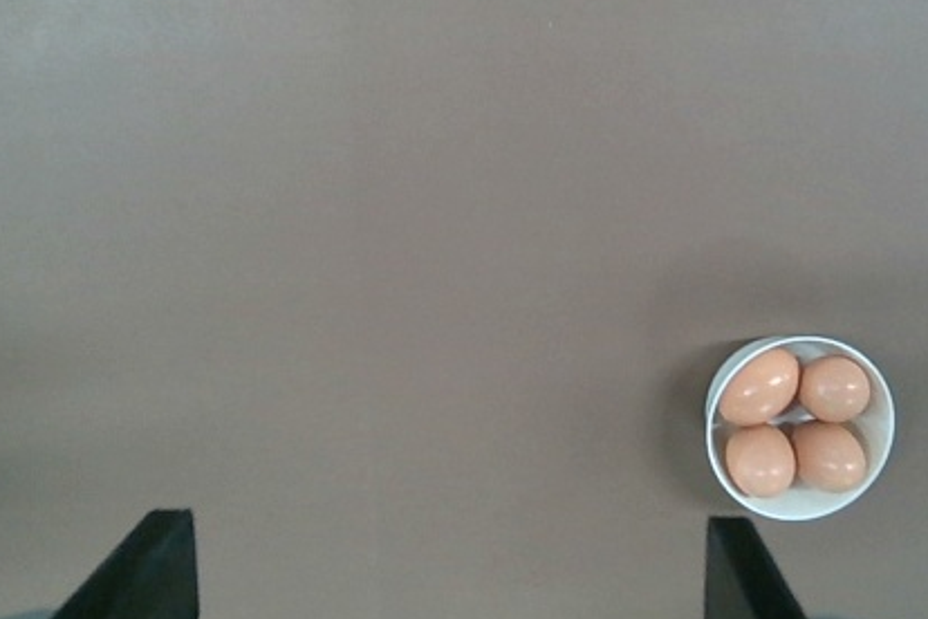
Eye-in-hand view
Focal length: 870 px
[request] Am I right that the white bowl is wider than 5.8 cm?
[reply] yes
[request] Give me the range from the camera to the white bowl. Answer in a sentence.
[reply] I'd say 54.2 cm.
